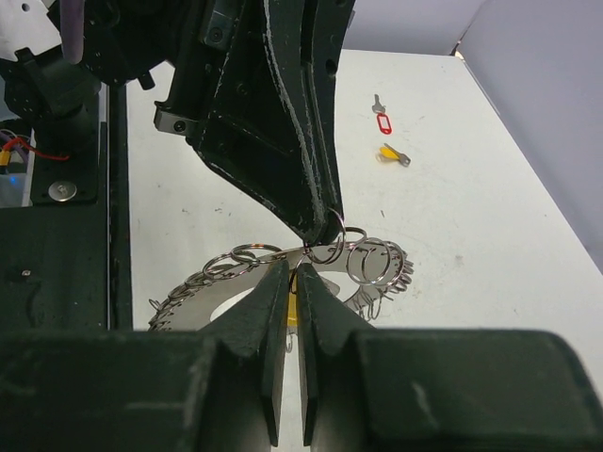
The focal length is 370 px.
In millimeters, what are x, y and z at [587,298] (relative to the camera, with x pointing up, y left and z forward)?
(-112, -440, 560)

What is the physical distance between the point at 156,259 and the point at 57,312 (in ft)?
0.363

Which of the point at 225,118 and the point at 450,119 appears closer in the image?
the point at 225,118

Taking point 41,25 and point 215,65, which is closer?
point 215,65

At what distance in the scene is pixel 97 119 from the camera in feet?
1.627

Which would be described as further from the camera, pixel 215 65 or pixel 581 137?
pixel 581 137

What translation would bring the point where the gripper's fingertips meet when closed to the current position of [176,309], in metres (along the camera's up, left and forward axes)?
(-0.023, 0.057, 0.032)

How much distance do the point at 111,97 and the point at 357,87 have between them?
42.1cm

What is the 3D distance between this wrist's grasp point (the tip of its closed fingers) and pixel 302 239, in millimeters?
13

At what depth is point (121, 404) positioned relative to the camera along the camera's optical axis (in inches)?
1.16

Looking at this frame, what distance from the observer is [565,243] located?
0.611 meters

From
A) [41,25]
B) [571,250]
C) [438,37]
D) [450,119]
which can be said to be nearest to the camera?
[41,25]

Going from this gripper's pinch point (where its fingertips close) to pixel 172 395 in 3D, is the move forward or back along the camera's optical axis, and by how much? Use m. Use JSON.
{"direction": "back", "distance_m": 0.116}

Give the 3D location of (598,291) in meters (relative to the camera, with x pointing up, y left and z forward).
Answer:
(-0.104, -0.468, 0.573)

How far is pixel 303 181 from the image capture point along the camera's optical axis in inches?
5.86

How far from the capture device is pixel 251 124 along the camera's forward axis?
6.80 inches

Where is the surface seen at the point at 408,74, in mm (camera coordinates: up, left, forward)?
(307, -223, 755)

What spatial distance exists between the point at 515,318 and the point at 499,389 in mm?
569

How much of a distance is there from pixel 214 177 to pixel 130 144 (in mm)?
123

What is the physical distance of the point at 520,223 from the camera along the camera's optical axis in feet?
2.003

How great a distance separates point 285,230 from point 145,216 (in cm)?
17.7

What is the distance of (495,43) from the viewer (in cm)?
76.5

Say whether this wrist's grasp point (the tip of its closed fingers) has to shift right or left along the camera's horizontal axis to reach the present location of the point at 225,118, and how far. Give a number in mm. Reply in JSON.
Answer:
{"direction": "left", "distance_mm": 31}

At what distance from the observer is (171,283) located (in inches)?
16.59

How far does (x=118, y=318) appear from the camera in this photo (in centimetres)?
38.9

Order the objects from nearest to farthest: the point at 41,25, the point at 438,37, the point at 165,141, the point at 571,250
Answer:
the point at 41,25 → the point at 165,141 → the point at 571,250 → the point at 438,37
